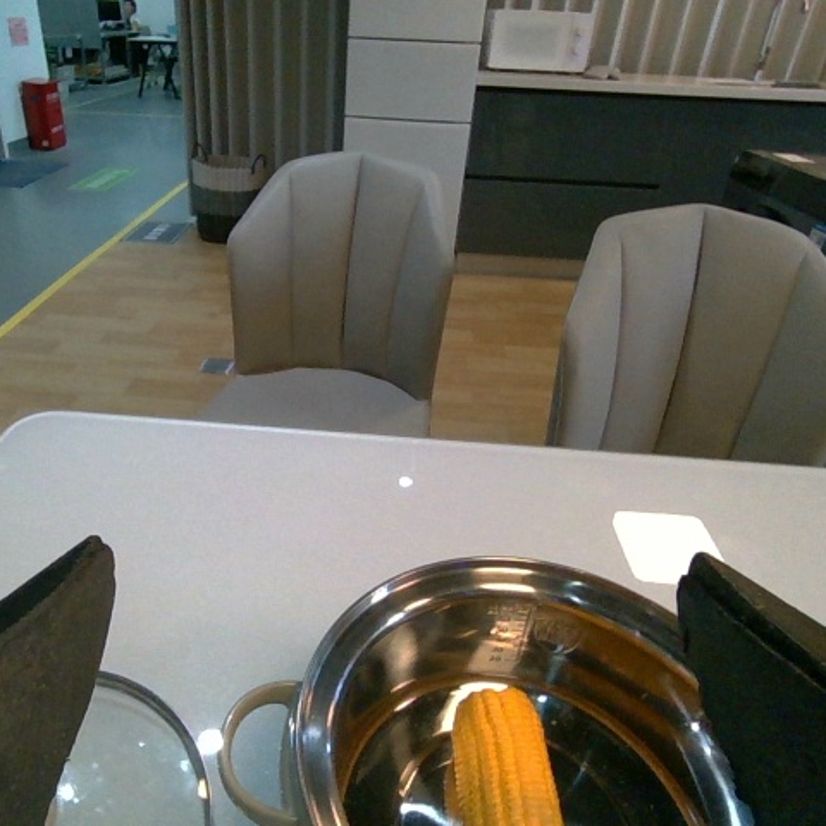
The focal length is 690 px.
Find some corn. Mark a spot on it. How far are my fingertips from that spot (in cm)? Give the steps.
Where the fingertips would meet: at (391, 568), depth ≈ 10.2 cm
Corn: at (501, 775), depth ≈ 32.3 cm
Ahead = object depth - fingertip depth = 32.3 - 10.2 = 22.1 cm
Right of the fingertips ≈ 7.2 cm
Down from the fingertips ≈ 14.5 cm
Straight-line distance = √(ahead² + right² + down²) = √(22.1² + 7.2² + 14.5²) = 27.4 cm
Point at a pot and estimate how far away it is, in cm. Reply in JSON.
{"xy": [453, 628], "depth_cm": 39.6}
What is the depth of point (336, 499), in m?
0.697
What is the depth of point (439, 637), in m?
0.395
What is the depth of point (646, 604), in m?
0.384
